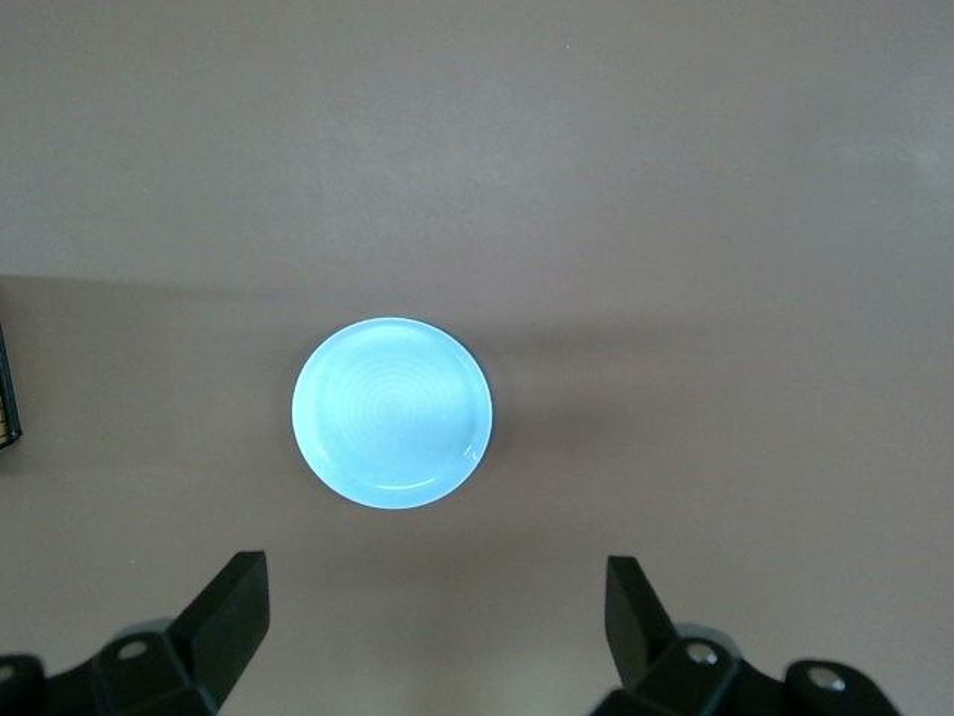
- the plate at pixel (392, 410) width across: 0.187 metres
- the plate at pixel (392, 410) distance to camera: 0.553 metres
